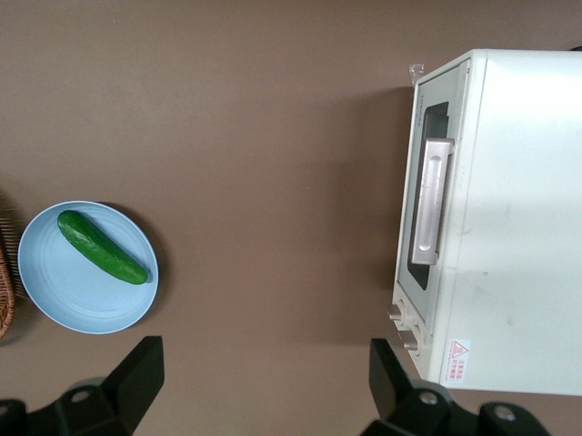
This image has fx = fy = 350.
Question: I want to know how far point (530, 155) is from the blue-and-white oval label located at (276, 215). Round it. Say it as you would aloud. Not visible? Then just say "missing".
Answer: missing

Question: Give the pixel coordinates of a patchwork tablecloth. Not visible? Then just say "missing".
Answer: missing

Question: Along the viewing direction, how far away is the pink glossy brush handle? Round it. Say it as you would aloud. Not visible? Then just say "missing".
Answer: missing

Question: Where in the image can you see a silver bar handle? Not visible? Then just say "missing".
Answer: (432, 210)

